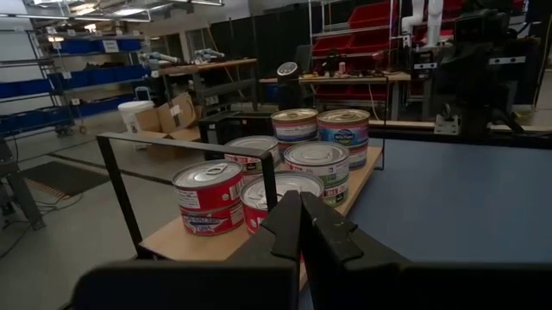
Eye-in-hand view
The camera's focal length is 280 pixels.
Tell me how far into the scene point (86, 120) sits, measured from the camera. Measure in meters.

4.71 meters.

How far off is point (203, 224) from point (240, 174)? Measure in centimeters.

7 centimeters.

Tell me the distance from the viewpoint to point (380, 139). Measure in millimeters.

726 millimeters.

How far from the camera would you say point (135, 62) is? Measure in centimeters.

519 centimeters.

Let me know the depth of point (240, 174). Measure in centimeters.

34 centimeters.

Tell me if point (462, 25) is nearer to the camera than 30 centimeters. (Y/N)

N.

